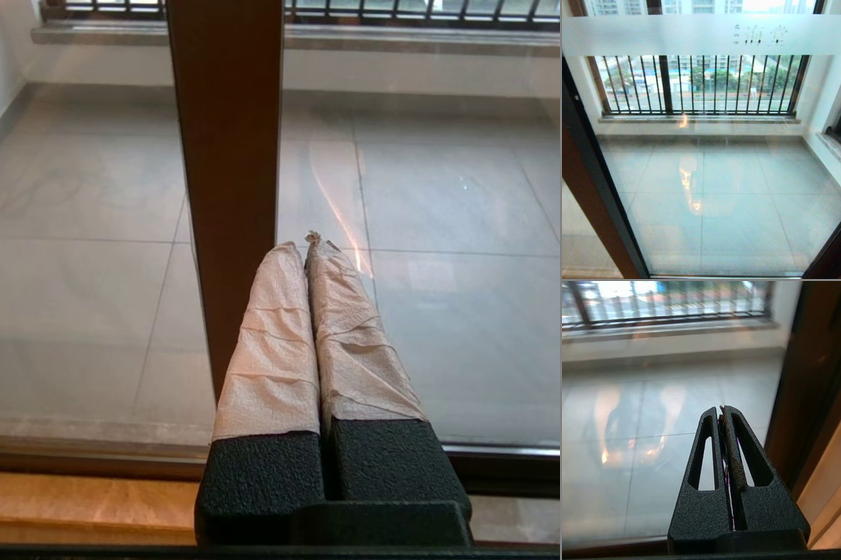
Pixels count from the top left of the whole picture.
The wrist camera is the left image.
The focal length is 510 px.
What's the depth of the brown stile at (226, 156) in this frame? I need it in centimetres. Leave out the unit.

40.1

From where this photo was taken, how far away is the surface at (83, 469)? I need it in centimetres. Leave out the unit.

91.2

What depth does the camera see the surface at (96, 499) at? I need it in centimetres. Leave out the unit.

89.6

